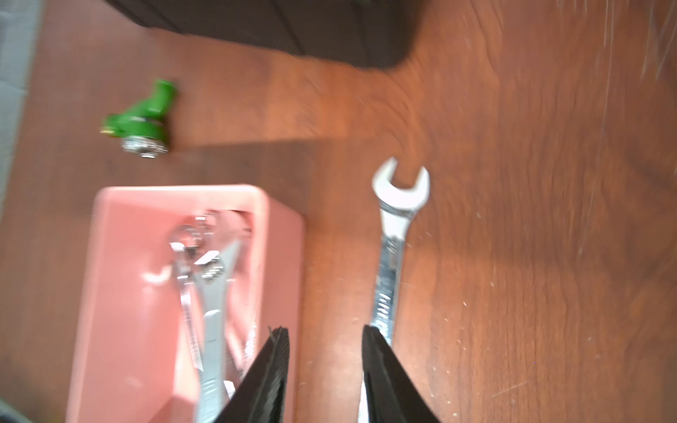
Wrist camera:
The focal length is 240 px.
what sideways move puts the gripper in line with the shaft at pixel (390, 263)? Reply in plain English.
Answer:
About 4.7cm to the right.
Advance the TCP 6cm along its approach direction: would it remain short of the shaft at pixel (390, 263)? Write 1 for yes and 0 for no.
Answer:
1
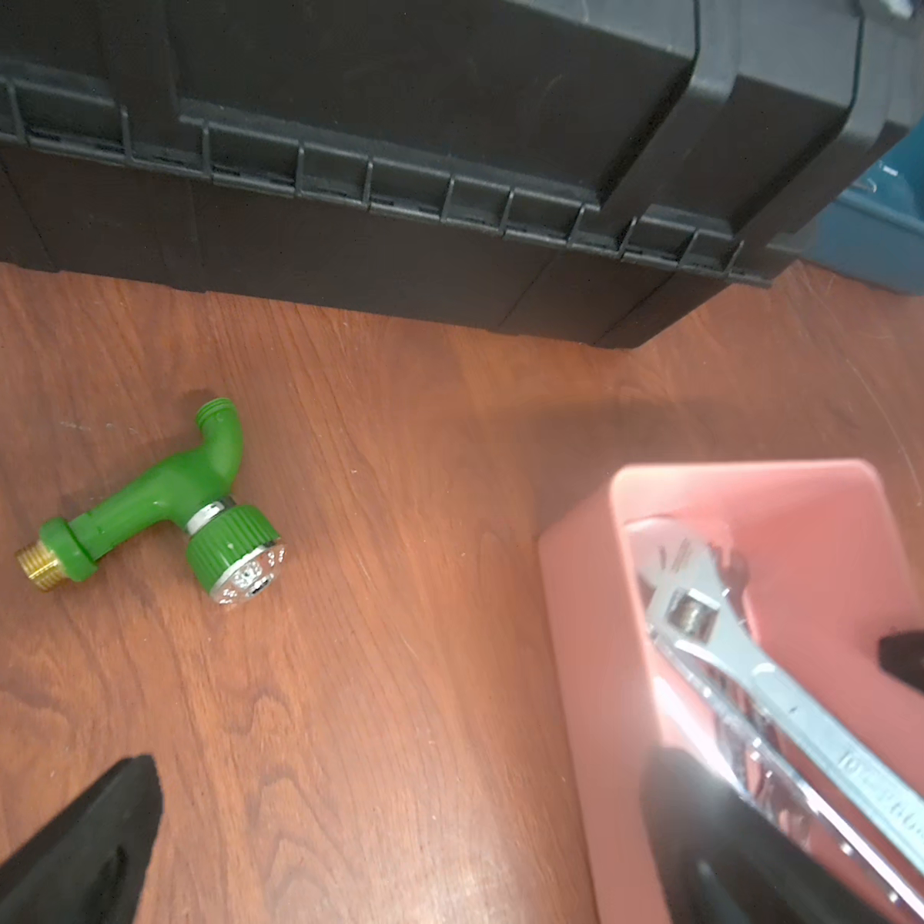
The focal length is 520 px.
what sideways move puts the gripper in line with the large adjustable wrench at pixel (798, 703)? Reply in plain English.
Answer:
About 18.2cm to the right.
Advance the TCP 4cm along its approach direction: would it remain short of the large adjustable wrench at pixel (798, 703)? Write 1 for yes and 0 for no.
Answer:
1
